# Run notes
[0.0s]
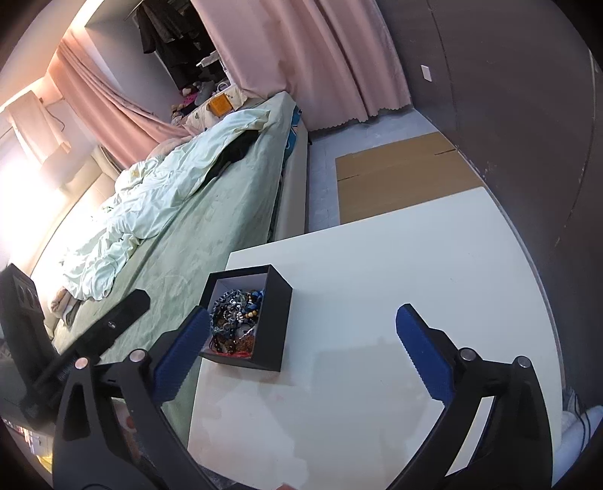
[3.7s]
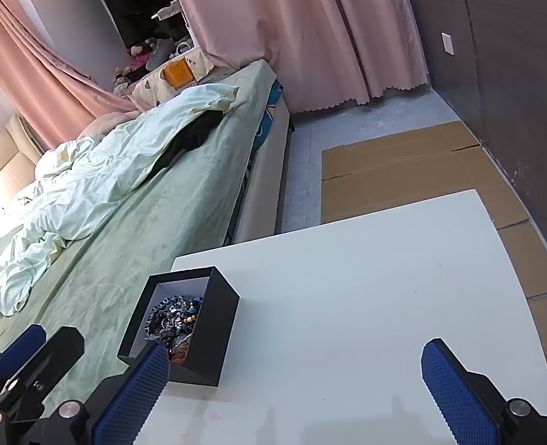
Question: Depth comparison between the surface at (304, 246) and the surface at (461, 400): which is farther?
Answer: surface at (304, 246)

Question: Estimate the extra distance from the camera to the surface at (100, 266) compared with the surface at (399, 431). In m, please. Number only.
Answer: 0.42

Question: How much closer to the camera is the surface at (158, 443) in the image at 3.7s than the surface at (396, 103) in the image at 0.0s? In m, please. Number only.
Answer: 1.06

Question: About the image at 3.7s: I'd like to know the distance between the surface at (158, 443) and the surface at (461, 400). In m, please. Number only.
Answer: 0.32

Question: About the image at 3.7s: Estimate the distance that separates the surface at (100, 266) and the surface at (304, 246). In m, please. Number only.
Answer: 0.47

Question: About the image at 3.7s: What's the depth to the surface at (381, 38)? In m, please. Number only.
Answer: 1.35

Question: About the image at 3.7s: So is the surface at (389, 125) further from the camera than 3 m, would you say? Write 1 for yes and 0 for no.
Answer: 0

